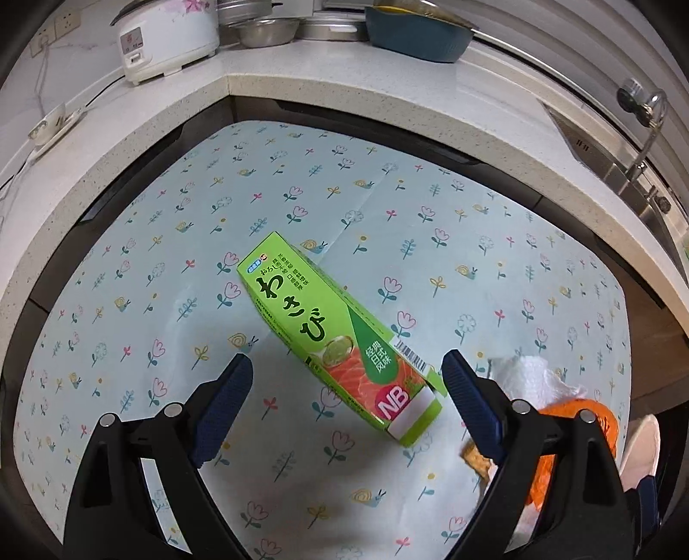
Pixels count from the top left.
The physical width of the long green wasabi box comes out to 51 mm.
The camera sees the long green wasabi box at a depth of 158 mm.
